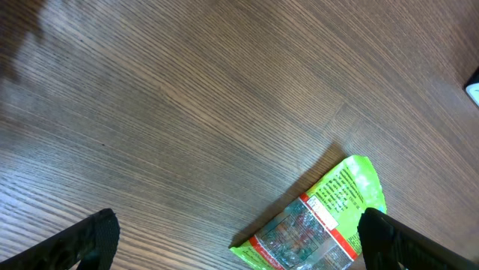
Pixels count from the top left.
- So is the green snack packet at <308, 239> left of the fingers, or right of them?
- My answer: right.
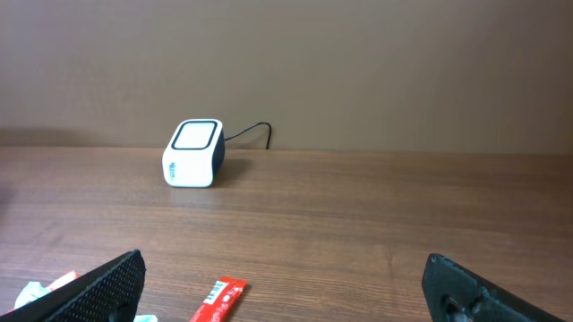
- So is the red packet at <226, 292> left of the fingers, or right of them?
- My answer: left.
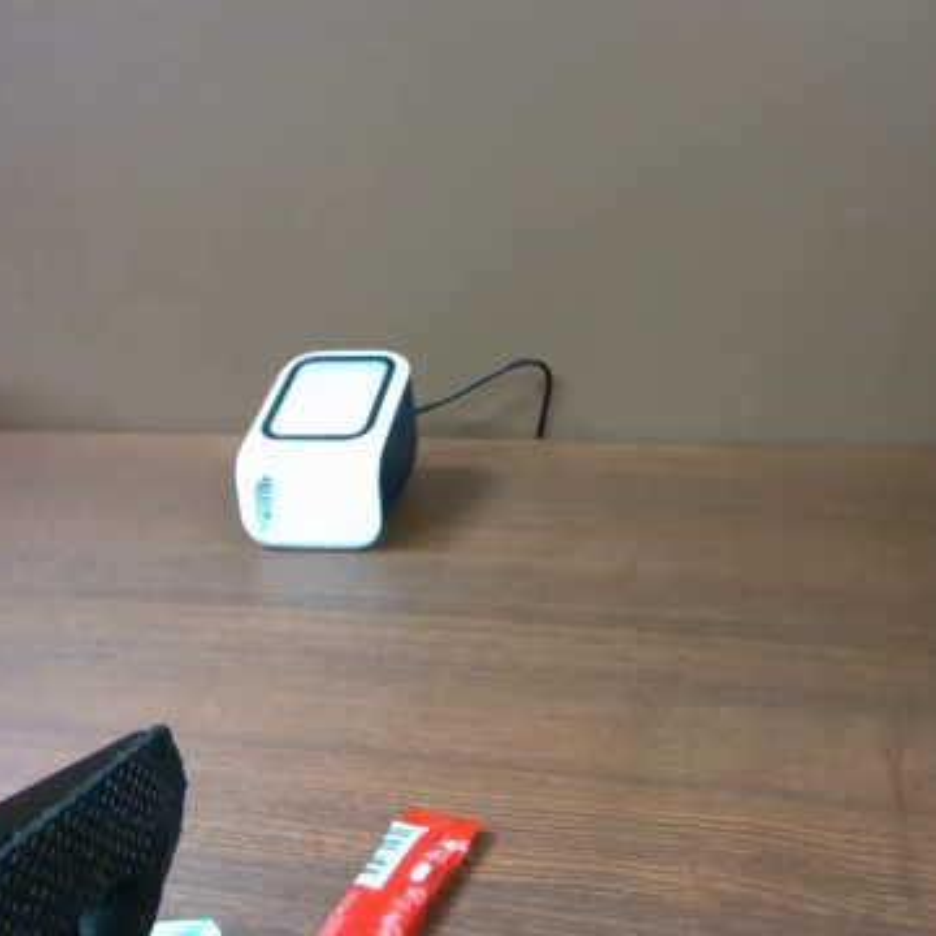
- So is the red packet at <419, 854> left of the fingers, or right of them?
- My answer: left.
